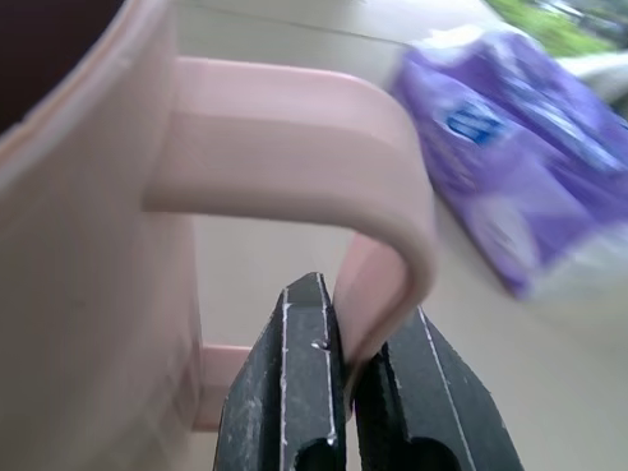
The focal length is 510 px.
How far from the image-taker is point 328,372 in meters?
0.065

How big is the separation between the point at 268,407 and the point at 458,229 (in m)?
0.185

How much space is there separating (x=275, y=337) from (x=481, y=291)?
0.510 feet

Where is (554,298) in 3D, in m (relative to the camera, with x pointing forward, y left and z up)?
(0.220, -0.103, -0.027)

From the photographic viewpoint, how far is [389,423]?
6.3cm

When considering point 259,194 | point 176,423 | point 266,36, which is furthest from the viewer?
point 266,36

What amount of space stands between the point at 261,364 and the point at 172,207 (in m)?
0.026

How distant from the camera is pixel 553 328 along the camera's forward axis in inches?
8.18

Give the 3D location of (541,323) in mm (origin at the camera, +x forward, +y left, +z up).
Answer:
(207, -91, -35)

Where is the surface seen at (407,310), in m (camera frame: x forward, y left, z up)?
(0.065, -0.012, -0.010)

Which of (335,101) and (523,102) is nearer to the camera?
(335,101)

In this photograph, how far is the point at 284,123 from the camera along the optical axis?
58 millimetres

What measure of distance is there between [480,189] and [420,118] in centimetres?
4.7

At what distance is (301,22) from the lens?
1.063 ft

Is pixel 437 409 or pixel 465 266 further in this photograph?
pixel 465 266

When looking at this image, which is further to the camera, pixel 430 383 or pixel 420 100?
pixel 420 100

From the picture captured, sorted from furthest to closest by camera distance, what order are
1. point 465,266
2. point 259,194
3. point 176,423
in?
point 465,266 → point 176,423 → point 259,194

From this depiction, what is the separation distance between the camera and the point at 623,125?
234 millimetres

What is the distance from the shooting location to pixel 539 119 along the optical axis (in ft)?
0.730

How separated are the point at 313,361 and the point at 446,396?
0.68 inches

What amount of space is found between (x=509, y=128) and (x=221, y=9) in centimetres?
18.8

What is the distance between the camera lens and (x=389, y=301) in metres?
0.065

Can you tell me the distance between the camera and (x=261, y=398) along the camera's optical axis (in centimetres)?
6.3
